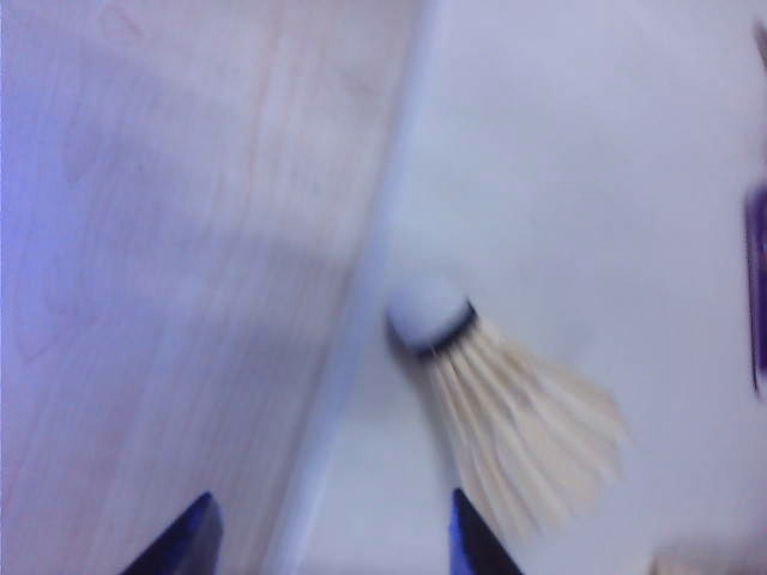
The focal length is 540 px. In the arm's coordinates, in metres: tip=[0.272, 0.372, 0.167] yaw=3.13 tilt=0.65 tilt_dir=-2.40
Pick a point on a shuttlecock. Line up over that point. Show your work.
Shuttlecock: pixel (503, 409)
Where the gripper would land: (199, 336)
Offset right in the image ≈ 0.078 m
Offset up in the image ≈ -0.012 m
Image right, in the arm's axes = (cos(yaw), sin(yaw)) = (cos(3.13), sin(3.13)) = (-1.000, 0.012)
Image up, in the arm's axes = (-sin(yaw), cos(yaw)) = (-0.012, -1.000)
Move = offset right × image right + offset up × image up = 0.078 × (-1.000, 0.012) + (-0.012) × (-0.012, -1.000) = (-0.078, 0.013) m
Goal = tip + move = (0.272, 0.372) + (-0.078, 0.013) = (0.194, 0.385) m
Length of the move = √((-0.078)² + 0.013²) = 0.079 m
Lined up already (within 0.02 m)? 0.079 ≥ 0.02, so no
